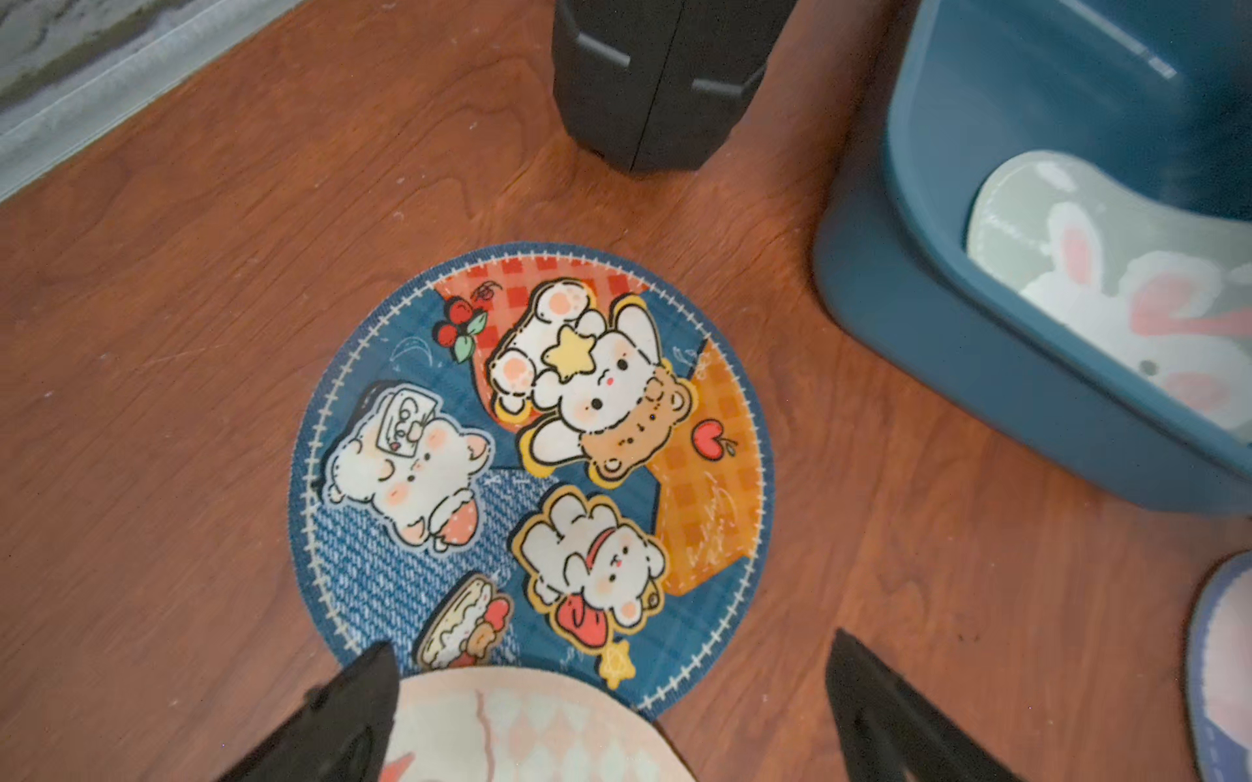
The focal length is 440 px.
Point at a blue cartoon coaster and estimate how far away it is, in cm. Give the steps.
Pixel: (532, 498)
Endpoints: (302, 426), (772, 510)
Size in pixels = √((772 − 302)² + (510 − 426)²) = 477 px
True size ≈ 18.4 cm
Distance from the camera = focal length × true size / size in pixels = 440 × 18.4 / 477 = 17.0 cm
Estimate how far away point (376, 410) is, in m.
0.164
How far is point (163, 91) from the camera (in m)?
0.186
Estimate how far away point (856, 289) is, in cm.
18.4
